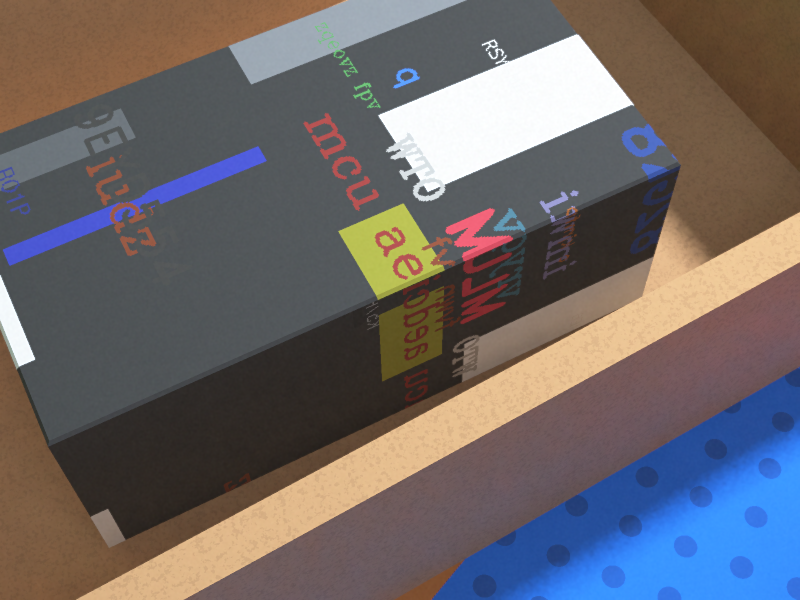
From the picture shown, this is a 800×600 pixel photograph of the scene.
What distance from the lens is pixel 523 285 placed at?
12.77 inches

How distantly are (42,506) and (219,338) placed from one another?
0.285 ft

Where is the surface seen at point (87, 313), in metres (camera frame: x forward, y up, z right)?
(0.292, -0.003, -0.073)

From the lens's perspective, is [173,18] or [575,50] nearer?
[575,50]

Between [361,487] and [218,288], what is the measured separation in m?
0.064

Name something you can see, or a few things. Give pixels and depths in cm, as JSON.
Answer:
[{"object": "box", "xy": [312, 239], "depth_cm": 30.2}]

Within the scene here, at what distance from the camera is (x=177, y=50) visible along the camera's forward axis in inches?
16.05

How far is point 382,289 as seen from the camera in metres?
0.294

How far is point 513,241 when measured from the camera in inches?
11.93

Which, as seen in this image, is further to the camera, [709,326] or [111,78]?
[111,78]

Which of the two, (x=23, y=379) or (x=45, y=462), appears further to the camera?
(x=45, y=462)

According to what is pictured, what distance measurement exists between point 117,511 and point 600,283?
0.466ft

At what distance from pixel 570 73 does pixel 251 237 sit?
95mm

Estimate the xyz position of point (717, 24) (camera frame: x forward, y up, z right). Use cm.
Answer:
(39.5, 8.7, 10.0)

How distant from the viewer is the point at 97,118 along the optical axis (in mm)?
322

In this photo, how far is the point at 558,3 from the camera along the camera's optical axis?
16.91 inches

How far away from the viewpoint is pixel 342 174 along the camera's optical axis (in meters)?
0.312

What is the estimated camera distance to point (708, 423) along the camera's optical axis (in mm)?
352
